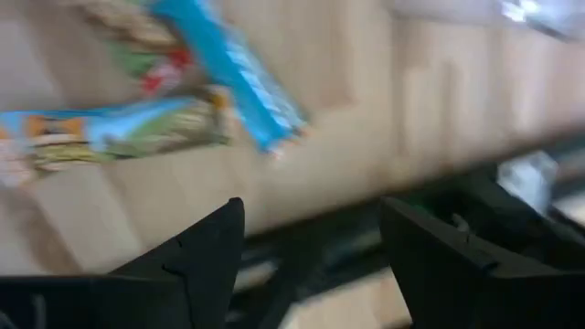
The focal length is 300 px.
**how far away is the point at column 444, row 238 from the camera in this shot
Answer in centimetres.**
about 7.2 centimetres

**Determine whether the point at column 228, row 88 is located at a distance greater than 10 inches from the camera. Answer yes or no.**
no

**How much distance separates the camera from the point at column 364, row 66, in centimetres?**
about 20.6 centimetres

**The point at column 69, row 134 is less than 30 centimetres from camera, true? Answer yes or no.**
yes

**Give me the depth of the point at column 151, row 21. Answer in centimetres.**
about 16.6 centimetres

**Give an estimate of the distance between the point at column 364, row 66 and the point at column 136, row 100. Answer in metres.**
about 0.150 metres

